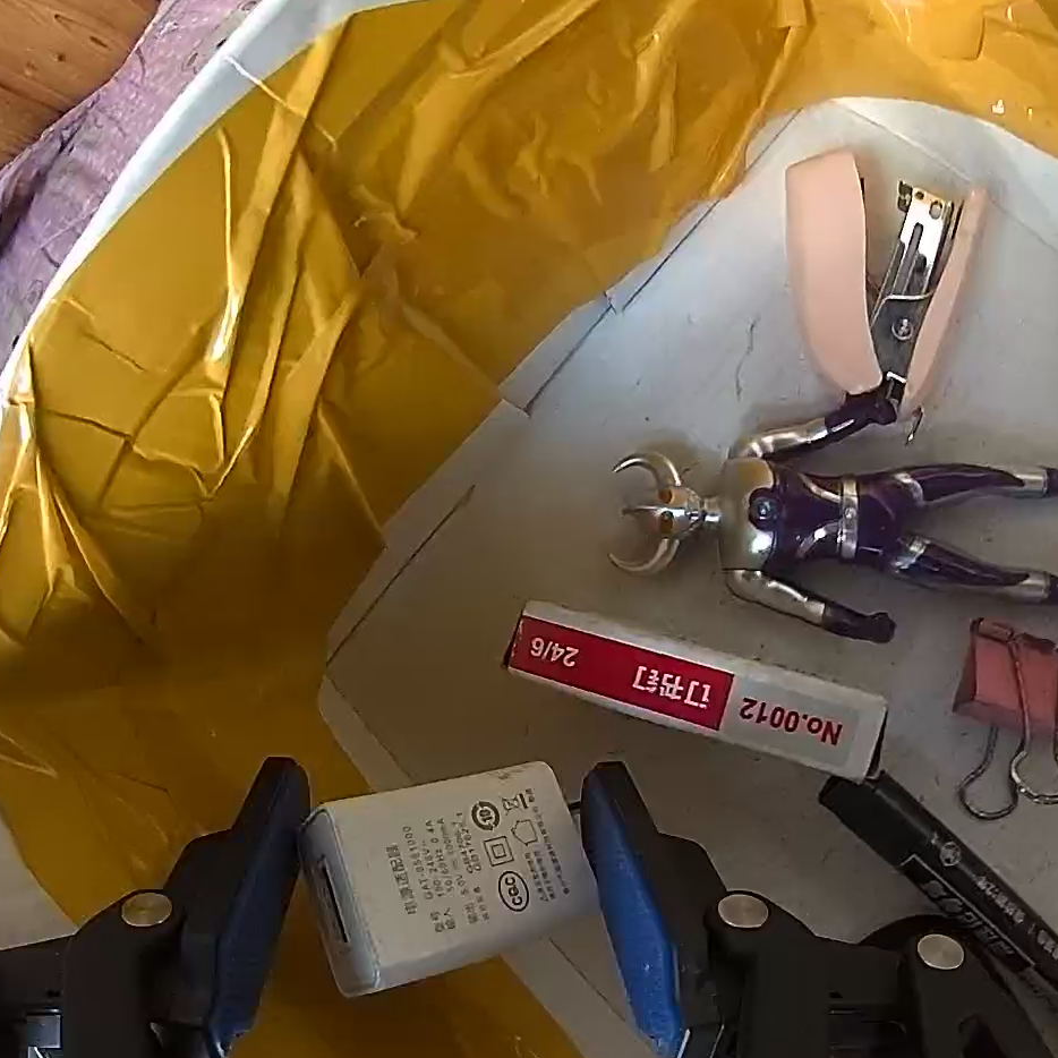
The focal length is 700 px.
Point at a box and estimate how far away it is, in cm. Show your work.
Pixel: (680, 684)
Edge pixels: (683, 730), (707, 648)
Apparent size = sqrt((707 - 683)^2 + (730 - 648)^2) = 85 px
Physical size ≈ 1.4 cm
Distance = focal length * physical size / apparent size = 700 * 1.4 / 85 = 11.5 cm
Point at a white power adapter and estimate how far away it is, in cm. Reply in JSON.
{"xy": [428, 878], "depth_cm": 10.1}
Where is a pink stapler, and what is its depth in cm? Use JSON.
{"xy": [881, 351], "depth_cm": 11.2}
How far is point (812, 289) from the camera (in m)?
0.118
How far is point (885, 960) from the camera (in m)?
0.068
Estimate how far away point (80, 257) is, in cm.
6.6
